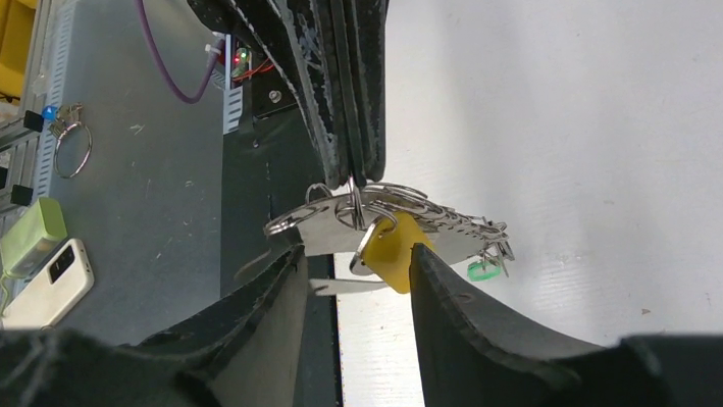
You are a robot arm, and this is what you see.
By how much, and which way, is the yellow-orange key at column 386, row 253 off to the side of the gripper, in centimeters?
right: 1.0

